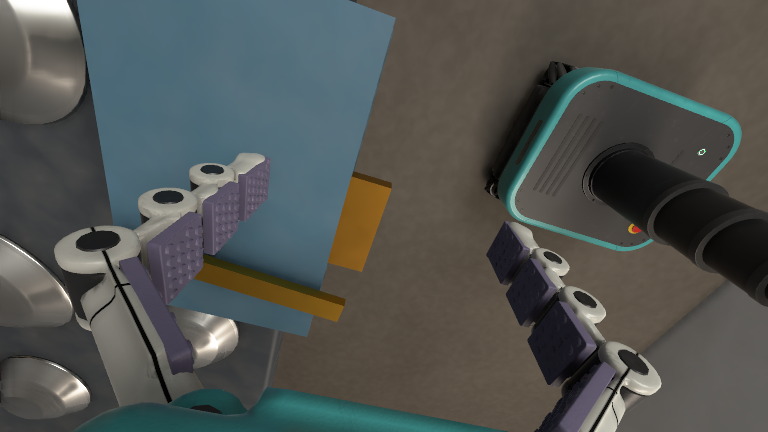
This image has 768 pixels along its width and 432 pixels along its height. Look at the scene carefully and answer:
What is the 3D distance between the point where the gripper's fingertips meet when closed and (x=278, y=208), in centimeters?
9.8

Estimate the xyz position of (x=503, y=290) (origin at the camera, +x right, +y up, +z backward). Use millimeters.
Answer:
(576, -359, -1441)

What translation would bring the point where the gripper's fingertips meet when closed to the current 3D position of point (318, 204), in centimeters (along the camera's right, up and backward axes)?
(-4.7, 0.5, -6.0)

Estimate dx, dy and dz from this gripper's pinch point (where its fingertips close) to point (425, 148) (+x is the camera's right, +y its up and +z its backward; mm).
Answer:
(153, 248, -963)

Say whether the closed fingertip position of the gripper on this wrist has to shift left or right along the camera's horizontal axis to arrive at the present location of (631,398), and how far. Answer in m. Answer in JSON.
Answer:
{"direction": "right", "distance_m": 0.066}

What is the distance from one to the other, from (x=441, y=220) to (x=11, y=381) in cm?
115.4

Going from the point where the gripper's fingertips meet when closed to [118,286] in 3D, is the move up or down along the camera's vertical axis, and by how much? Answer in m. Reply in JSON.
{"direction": "down", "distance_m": 0.018}

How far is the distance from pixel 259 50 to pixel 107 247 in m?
0.14

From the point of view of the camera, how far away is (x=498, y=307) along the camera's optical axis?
149.7cm

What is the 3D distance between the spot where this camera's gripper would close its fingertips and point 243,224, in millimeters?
126

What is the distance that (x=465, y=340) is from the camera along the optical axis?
162.6 cm

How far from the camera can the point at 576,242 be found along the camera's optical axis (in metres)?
1.29

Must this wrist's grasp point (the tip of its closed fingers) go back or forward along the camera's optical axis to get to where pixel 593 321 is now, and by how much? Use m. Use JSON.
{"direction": "back", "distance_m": 0.049}

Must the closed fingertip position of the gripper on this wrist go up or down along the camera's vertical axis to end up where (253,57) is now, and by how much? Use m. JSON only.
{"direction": "up", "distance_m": 0.084}

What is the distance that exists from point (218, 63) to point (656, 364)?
2.20 meters

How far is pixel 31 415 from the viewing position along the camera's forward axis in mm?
421

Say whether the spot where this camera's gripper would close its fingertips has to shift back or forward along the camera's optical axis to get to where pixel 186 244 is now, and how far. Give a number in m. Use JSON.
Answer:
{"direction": "back", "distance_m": 0.062}

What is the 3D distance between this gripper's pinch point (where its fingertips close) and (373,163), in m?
1.02

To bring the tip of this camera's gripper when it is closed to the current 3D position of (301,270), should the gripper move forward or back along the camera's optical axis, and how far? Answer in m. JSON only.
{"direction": "forward", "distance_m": 0.090}

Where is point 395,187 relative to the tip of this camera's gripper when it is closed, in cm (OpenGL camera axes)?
(4.5, 11.0, -104.4)
